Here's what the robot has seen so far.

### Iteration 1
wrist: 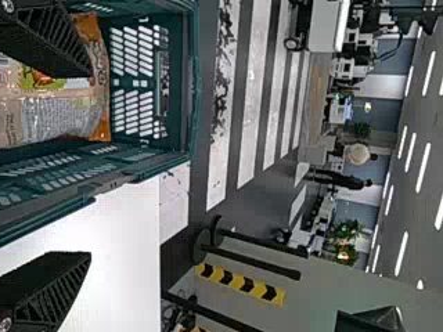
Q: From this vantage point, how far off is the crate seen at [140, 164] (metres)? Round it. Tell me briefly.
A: Roughly 0.4 meters.
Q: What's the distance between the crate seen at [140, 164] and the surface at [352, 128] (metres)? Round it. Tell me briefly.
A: Around 14.7 meters, point to point.
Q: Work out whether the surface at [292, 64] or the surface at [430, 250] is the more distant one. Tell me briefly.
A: The surface at [430, 250].

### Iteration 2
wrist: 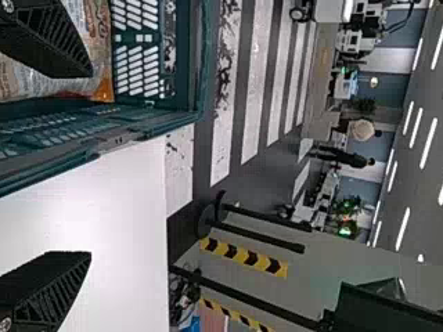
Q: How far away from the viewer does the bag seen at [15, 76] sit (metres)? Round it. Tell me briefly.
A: Close to 0.3 meters.

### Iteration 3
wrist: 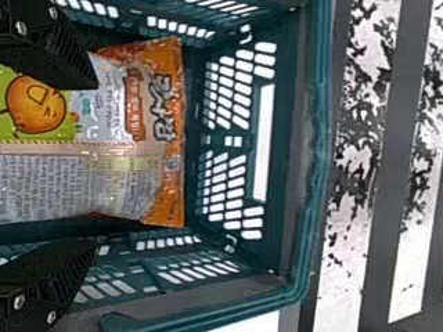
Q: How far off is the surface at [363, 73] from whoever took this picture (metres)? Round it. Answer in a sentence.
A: I'd estimate 1.6 meters.
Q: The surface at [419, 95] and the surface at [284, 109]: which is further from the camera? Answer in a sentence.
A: The farther one is the surface at [419, 95].
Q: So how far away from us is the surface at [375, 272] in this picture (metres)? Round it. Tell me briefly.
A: About 1.9 meters from the camera.

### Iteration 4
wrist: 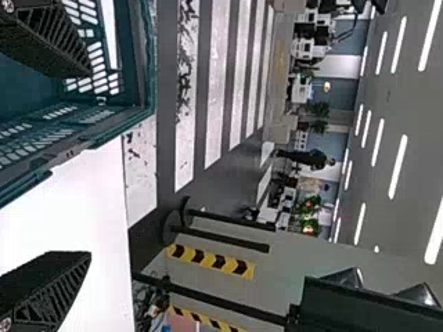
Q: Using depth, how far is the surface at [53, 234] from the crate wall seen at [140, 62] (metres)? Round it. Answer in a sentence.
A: I'd say 0.3 meters.
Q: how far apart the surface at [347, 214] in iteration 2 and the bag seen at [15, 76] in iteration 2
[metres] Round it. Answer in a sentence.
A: That's roughly 11.3 meters.
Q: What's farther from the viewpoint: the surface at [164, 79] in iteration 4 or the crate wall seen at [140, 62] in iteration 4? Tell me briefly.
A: Probably the surface at [164, 79] in iteration 4.
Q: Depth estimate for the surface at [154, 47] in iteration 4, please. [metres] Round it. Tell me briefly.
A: 0.4 meters from the camera.
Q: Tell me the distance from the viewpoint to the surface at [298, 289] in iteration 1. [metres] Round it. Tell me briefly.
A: Roughly 2.5 meters.
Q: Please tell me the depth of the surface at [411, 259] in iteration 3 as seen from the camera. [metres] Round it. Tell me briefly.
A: Around 2.1 meters.
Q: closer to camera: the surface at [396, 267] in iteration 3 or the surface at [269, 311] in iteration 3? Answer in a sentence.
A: The surface at [269, 311] in iteration 3 is closer.
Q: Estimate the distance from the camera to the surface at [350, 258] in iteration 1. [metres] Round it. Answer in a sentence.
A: Its depth is about 9.9 meters.
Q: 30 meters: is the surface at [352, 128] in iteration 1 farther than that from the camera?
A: Nope.
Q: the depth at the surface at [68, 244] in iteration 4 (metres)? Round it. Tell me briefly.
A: Close to 0.5 meters.
